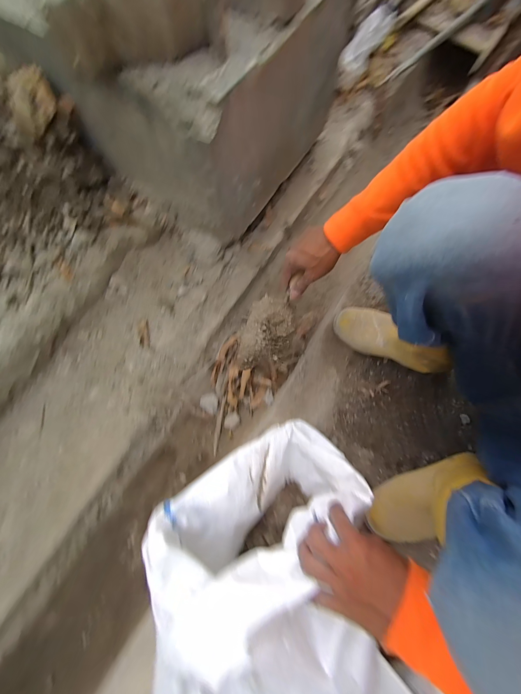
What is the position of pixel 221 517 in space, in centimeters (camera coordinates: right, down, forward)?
(-6.0, 26.5, 42.1)

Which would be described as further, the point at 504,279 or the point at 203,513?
the point at 203,513

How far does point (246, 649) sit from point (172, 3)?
0.732 meters

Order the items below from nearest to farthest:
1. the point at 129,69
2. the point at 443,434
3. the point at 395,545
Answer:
the point at 129,69, the point at 395,545, the point at 443,434

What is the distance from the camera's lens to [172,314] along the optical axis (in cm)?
64.5

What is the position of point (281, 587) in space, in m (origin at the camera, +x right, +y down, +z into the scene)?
(0.023, 0.263, 0.296)

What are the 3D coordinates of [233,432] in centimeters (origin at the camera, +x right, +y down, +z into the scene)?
(-7.0, 22.5, 71.4)

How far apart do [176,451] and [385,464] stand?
1.597 ft

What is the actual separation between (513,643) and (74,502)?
66.5 cm

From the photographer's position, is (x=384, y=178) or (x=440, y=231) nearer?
(x=440, y=231)

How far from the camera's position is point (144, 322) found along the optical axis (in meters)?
0.637

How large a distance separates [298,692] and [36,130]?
0.998 metres

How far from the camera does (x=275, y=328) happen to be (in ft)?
1.716

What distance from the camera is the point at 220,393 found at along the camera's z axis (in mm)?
726

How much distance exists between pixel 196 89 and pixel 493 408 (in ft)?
2.048

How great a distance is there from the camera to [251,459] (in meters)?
0.468

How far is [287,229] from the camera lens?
2.513 ft

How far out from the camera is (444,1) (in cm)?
99.4

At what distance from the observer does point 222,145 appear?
1.484 ft

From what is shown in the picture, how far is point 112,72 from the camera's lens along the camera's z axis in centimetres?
40.7

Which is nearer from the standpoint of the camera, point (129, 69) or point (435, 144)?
point (435, 144)

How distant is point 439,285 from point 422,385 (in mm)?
449

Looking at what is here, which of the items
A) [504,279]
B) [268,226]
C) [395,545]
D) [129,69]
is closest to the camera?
[504,279]
